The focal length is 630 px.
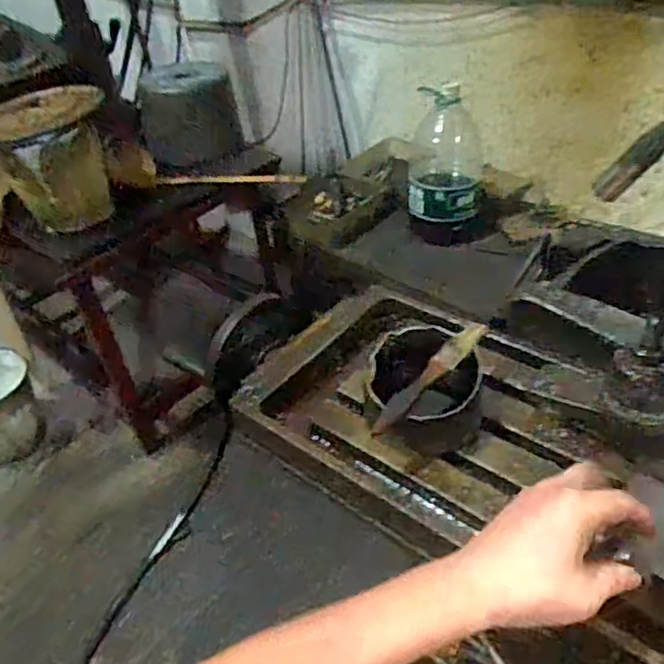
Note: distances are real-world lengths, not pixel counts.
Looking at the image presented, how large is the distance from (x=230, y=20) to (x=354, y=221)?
79.1 cm

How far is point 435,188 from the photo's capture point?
151.2 centimetres

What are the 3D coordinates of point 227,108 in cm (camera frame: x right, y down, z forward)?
(-27.2, -58.2, 163.0)

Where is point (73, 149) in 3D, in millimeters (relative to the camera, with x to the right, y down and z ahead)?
(-547, -386, 1326)

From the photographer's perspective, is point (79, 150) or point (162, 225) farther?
point (162, 225)

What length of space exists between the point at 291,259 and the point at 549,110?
2.573 ft

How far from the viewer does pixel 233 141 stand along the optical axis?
1.653 metres

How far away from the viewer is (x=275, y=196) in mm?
1690

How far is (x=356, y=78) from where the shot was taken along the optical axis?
2.085 metres

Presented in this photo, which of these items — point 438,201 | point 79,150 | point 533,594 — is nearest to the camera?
point 533,594

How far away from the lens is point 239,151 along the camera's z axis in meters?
1.669

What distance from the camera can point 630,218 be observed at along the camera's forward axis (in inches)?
63.05

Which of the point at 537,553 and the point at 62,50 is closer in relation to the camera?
the point at 537,553

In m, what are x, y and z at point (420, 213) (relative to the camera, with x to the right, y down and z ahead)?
(0.216, -0.289, 1.528)

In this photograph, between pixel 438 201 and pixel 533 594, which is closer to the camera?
pixel 533 594

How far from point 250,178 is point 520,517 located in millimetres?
1445

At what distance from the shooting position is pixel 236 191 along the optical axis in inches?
67.27

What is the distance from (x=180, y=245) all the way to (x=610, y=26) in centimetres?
117.7

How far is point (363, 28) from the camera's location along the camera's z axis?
1.998 meters

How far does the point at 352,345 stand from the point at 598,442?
0.894 feet

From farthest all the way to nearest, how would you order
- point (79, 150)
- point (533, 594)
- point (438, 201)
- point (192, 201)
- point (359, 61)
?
point (359, 61) → point (192, 201) → point (438, 201) → point (79, 150) → point (533, 594)

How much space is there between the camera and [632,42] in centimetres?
138.9

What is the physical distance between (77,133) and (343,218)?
0.688 m
